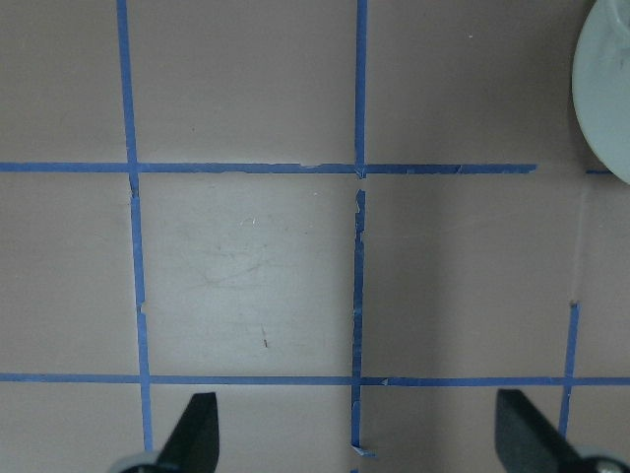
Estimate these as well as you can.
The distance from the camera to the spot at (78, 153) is 47.4 centimetres.
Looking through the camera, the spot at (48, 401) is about 52.3 centimetres away.
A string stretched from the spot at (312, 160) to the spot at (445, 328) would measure 23.6 centimetres.
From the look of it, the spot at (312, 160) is 47.4 centimetres from the camera.
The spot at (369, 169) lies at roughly 47.6 centimetres from the camera.
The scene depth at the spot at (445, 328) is 50.6 centimetres.
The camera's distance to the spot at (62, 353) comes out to 51.3 centimetres.
